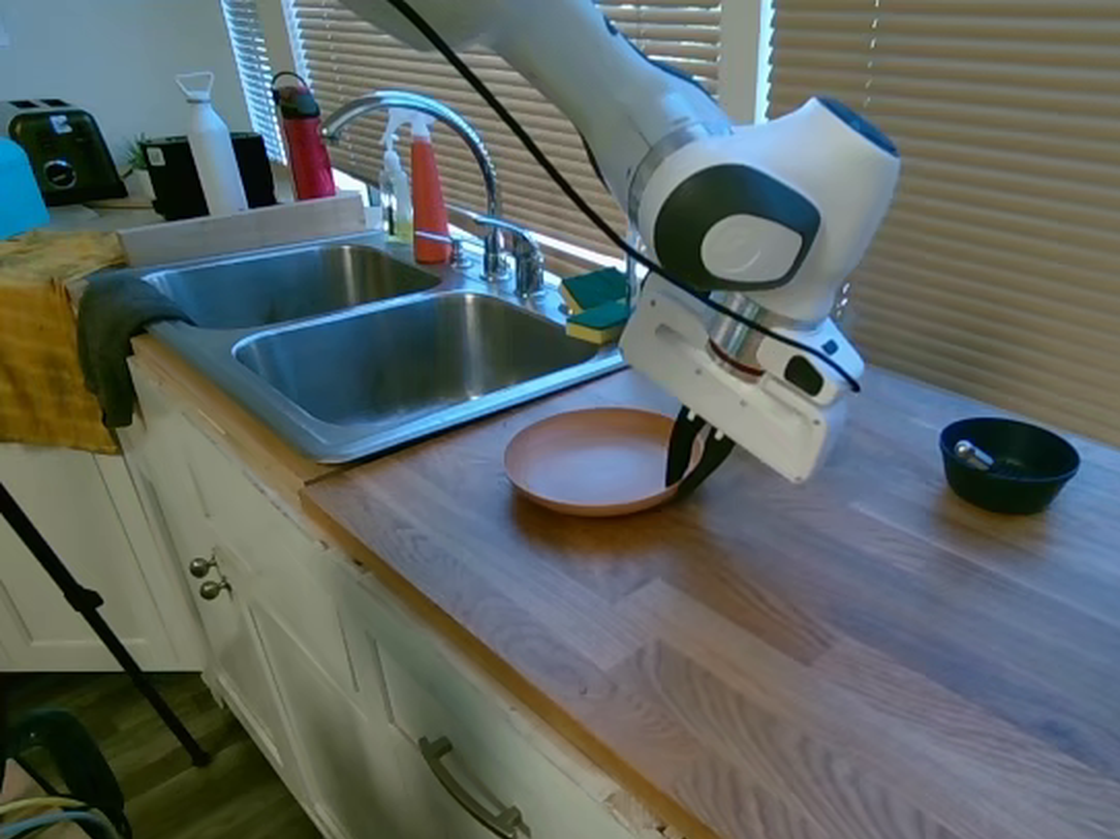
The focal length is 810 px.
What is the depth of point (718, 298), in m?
0.602
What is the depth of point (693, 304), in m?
0.644
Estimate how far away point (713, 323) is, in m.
0.607
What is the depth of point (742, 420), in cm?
64.9
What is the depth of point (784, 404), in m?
0.626
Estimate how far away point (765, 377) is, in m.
0.622
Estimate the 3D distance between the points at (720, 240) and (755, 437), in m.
0.193
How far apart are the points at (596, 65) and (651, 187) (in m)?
0.091
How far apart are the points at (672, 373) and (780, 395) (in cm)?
9.8
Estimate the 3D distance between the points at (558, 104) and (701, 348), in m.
0.206
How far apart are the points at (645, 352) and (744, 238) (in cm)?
19.3
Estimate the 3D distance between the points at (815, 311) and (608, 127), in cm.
18.8
